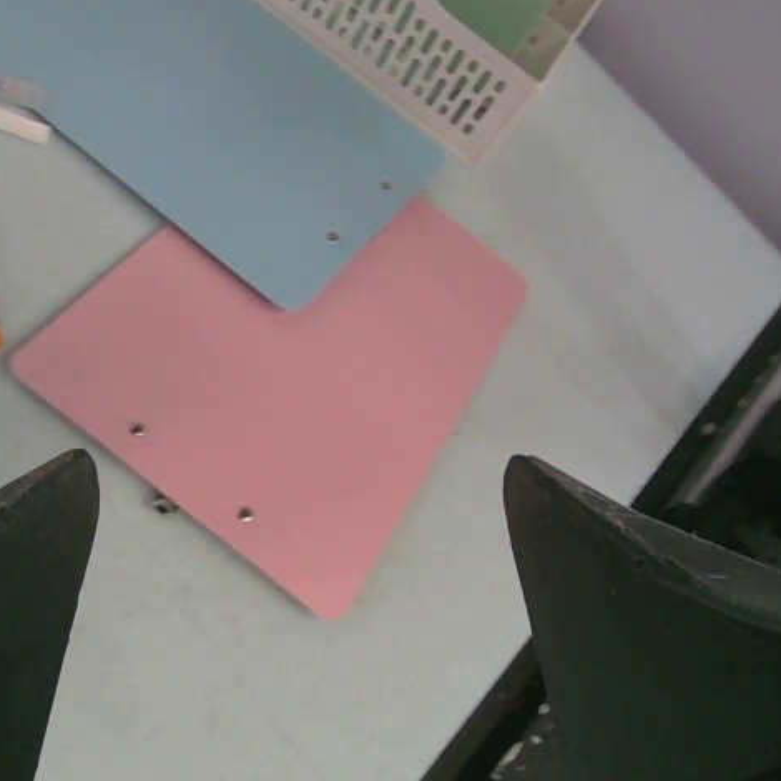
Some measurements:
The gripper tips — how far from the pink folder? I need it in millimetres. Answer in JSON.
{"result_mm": 264}

